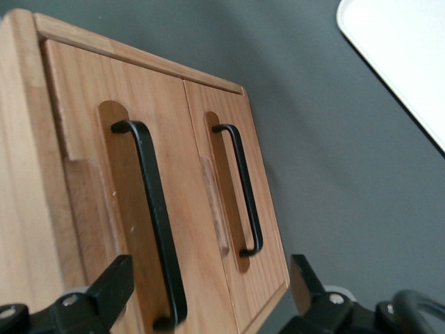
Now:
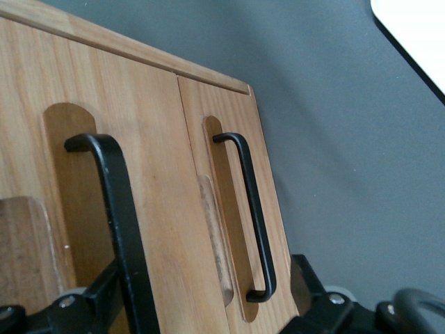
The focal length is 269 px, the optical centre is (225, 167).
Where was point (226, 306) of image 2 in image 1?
[222, 257]
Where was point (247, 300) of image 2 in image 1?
[240, 256]
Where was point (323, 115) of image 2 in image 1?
[304, 110]
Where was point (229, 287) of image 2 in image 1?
[226, 245]
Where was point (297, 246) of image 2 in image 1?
[285, 224]
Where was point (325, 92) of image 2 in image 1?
[304, 92]
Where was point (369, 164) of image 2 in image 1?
[341, 150]
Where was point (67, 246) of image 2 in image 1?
[114, 193]
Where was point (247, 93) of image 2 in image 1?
[241, 93]
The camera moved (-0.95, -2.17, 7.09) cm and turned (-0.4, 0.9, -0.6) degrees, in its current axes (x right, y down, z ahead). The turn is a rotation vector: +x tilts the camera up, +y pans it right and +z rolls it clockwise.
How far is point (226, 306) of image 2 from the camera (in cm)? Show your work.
Match in image 1: (222, 257)
Lens distortion: small
Without the rotation = (222, 257) rotated by (0.4, -0.9, 0.6) degrees = (217, 255)
Shift in y = 255 - 306 = -51 px
Pixels from centre = 255 - 167 = 88 px
Depth = (focal length * move down - pixels from centre * move ahead) / shift = (269 * (-2.17) - 88 * 7.09) / (-51) = (-583.73 - 623.92) / (-51) = -1207.65 / (-51) = 23.7 cm
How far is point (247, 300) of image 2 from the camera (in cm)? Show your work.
Match in image 1: (240, 256)
Lens distortion: small
Without the rotation = (240, 256) rotated by (0.4, -0.9, 0.6) degrees = (235, 254)
Shift in y = 254 - 300 = -46 px
Pixels from centre = 254 - 167 = 87 px
Depth = (focal length * move down - pixels from centre * move ahead) / shift = (269 * (-2.17) - 87 * 7.09) / (-46) = (-583.73 - 616.83) / (-46) = -1200.56 / (-46) = 26.1 cm
